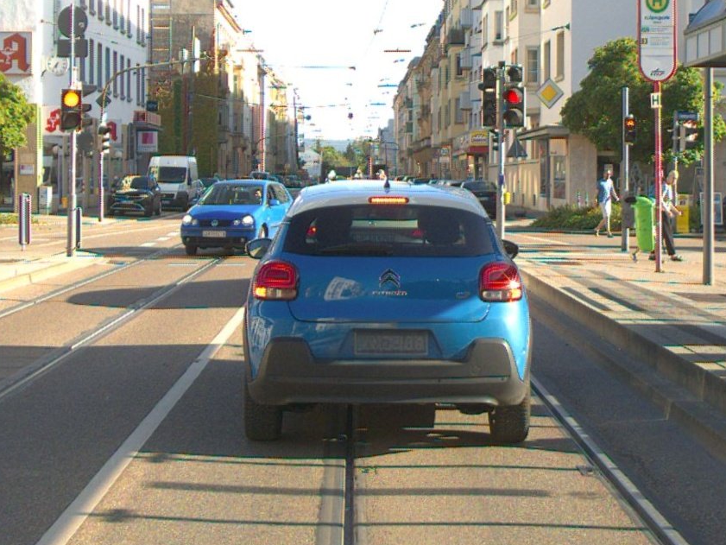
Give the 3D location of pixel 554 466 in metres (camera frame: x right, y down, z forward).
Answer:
(1.05, 1.01, 7.68)

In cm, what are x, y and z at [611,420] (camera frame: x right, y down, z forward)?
(160, 90, 902)

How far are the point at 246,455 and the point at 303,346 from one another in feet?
2.19

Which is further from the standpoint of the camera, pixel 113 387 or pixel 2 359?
pixel 2 359

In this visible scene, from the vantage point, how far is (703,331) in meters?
11.1

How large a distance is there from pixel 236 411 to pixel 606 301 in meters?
5.47

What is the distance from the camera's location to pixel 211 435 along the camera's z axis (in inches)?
331

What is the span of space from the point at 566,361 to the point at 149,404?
155 inches

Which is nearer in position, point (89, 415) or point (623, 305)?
point (89, 415)

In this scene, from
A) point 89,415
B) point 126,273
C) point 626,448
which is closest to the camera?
point 626,448

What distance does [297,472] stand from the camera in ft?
24.8

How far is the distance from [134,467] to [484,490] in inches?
72.3

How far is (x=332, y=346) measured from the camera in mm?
7741

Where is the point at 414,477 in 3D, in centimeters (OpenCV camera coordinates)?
(28, 106, 763)

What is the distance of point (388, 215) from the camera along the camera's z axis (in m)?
7.96

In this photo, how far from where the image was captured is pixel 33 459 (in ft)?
25.5

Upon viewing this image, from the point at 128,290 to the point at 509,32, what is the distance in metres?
46.6

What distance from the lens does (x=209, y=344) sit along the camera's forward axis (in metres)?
12.9

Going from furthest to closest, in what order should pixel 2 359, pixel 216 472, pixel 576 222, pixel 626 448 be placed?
1. pixel 576 222
2. pixel 2 359
3. pixel 626 448
4. pixel 216 472

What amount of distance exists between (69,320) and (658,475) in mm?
9315

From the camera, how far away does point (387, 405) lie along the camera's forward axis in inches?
310

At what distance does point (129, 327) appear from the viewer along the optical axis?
572 inches

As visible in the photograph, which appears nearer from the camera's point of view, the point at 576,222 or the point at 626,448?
the point at 626,448
